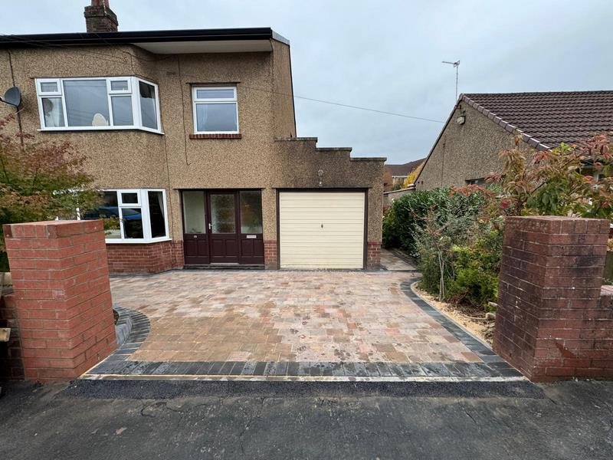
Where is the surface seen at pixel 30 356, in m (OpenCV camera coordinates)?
(-2.60, 1.19, 2.39)

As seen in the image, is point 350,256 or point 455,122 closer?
point 350,256

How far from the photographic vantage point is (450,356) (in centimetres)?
284

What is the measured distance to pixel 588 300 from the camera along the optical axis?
2262mm

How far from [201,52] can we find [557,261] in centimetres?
815

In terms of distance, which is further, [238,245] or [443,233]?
[238,245]

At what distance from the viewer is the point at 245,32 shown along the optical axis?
234 inches

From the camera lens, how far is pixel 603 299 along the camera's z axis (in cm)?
228

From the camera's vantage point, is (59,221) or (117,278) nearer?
(59,221)

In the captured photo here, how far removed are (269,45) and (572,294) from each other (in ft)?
24.0

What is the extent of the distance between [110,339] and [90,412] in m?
0.96

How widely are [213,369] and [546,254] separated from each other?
10.9 ft

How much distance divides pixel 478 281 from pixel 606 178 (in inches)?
79.9

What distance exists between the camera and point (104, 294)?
281 cm

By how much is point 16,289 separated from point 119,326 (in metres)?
1.21

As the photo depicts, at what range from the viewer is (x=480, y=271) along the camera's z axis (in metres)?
4.21

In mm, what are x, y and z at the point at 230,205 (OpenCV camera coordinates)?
(-2184, -692, 7273)

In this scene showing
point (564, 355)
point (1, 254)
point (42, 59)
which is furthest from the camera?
point (42, 59)

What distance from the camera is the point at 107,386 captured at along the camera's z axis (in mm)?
2391

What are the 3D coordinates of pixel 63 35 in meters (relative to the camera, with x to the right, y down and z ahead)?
(-5.73, -4.58, 5.98)

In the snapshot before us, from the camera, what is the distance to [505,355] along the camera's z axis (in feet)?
8.88

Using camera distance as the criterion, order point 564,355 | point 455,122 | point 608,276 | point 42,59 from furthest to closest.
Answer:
point 455,122
point 42,59
point 608,276
point 564,355

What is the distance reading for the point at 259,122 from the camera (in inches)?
267
